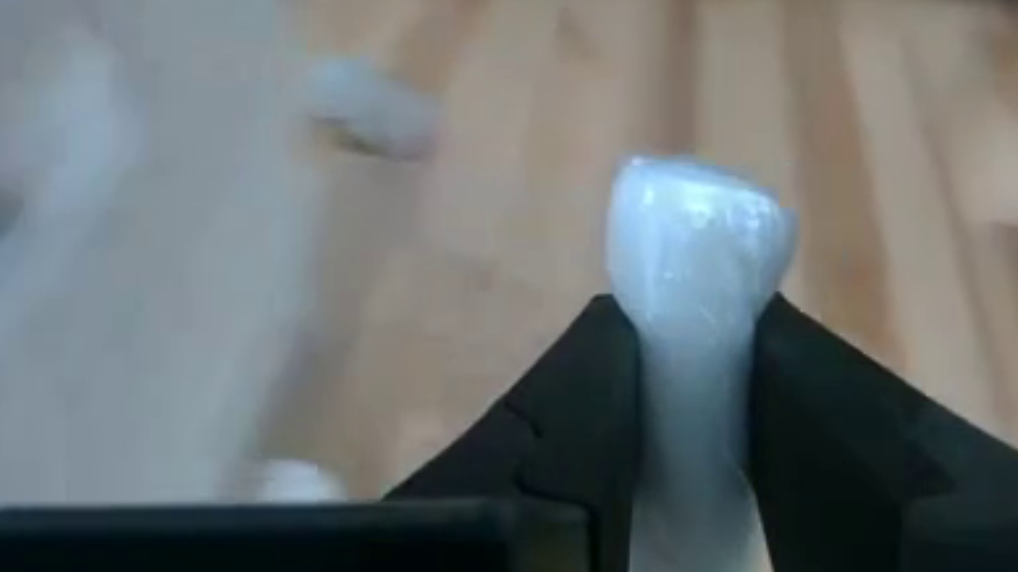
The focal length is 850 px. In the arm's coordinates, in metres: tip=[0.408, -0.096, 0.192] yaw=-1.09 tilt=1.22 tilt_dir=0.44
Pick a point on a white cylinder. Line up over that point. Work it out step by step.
White cylinder: pixel (696, 240)
Where the gripper would land: (696, 331)
Offset right in the picture ≈ -0.004 m
Offset up in the picture ≈ -0.003 m
Picture right, in the arm's axes = (cos(yaw), sin(yaw)) = (cos(-1.09), sin(-1.09)) = (0.462, -0.887)
Picture up, in the arm's axes = (-sin(yaw), cos(yaw)) = (0.887, 0.462)
Move = offset right × picture right + offset up × picture up = -0.004 × (0.462, -0.887) + (-0.003) × (0.887, 0.462) = (-0.005, 0.002) m
Target = tip + move = (0.408, -0.096) + (-0.005, 0.002) = (0.403, -0.094) m
Length of the move = √((-0.005)² + 0.002²) = 0.005 m
Lined up before moving (within 0.02 m)? 0.005 < 0.02, so yes
